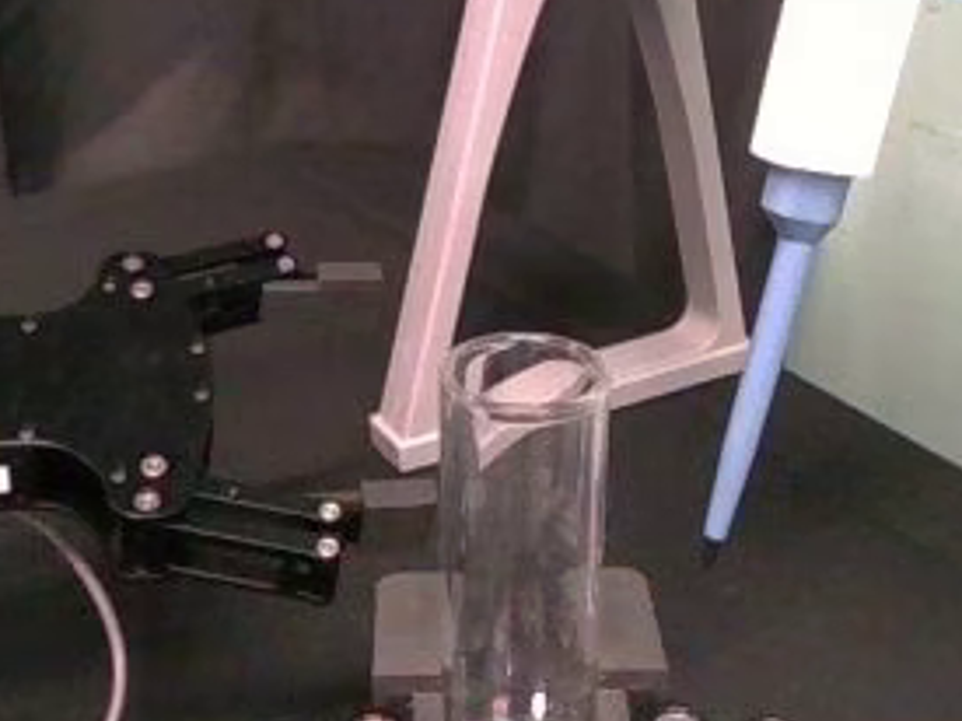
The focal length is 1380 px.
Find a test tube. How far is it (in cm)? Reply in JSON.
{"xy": [515, 435], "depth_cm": 13.7}
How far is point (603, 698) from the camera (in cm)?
14.6
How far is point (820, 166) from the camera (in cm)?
31.7
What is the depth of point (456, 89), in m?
0.491
